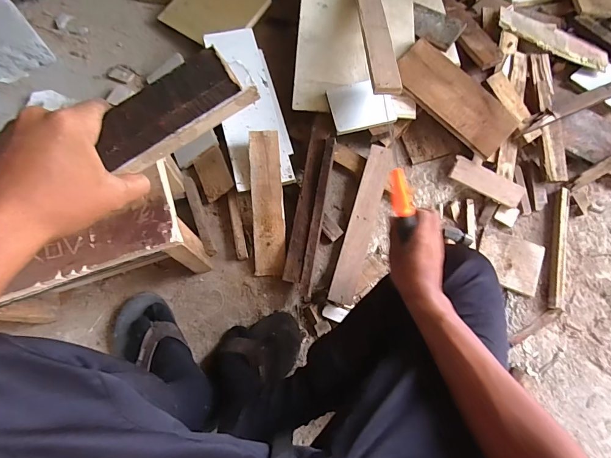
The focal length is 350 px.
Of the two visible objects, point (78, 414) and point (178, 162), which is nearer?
point (78, 414)

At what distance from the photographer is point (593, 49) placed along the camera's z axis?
86.9 cm

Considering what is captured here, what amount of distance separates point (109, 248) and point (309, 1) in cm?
69.4

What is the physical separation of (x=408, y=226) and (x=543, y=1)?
892mm

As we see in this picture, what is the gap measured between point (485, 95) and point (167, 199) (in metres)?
0.700

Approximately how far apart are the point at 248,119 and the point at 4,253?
61.0 centimetres

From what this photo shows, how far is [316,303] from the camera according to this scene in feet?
2.410

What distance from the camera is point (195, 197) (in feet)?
2.394

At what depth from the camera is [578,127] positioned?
81.6 centimetres

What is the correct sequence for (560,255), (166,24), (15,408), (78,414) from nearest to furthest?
(15,408) < (78,414) < (560,255) < (166,24)

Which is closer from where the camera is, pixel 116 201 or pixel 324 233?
pixel 116 201

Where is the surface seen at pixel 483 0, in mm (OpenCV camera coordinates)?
(463, -594, 916)

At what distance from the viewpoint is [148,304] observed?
67.4 cm

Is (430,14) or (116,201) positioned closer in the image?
(116,201)

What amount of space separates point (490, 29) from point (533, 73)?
0.151m

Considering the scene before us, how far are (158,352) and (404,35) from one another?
831mm

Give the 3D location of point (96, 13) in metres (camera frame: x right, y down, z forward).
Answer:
(-0.539, -0.555, 0.910)

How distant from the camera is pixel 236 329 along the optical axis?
27.16 inches

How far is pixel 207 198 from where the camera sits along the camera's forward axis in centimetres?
74.5

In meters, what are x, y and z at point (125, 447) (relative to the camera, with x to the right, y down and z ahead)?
(-0.141, 0.171, 0.279)

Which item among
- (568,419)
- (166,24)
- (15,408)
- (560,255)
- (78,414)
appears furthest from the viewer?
(166,24)

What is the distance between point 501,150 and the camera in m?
0.808

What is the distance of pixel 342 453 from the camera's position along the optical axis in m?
0.382
